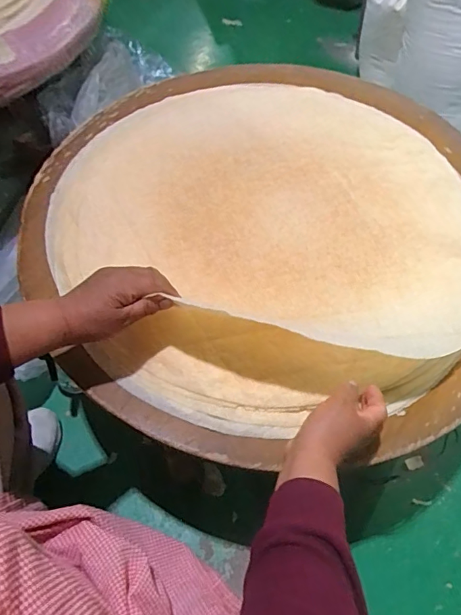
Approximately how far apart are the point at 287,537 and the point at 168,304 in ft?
0.901

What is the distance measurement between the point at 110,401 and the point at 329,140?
551mm

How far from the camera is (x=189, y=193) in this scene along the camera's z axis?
71.5 centimetres

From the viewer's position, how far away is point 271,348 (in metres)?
0.574

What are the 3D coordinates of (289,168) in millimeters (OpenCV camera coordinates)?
(97, -225, 749)

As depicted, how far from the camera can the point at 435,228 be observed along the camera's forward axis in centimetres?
69.0

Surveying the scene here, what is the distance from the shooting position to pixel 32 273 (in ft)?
2.186

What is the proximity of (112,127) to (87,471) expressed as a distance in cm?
61.6

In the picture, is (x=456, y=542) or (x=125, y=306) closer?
(x=125, y=306)

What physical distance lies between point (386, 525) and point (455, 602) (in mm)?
156

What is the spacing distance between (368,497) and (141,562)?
1.565 feet

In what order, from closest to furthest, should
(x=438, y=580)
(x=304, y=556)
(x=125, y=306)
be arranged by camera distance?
(x=304, y=556) < (x=125, y=306) < (x=438, y=580)

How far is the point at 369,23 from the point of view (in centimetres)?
125.2

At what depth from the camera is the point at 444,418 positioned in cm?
56.5

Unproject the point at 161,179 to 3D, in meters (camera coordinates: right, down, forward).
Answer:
(-0.107, -0.200, 0.733)

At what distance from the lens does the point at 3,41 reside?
30.82 inches

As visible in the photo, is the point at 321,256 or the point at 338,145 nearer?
the point at 321,256

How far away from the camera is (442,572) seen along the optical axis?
2.502 ft

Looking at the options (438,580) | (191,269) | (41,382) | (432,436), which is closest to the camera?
(432,436)

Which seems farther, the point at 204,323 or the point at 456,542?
the point at 456,542

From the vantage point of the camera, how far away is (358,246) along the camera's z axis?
667mm

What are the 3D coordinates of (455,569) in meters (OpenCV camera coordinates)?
(0.389, 0.454, 0.763)

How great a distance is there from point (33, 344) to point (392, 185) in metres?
0.574
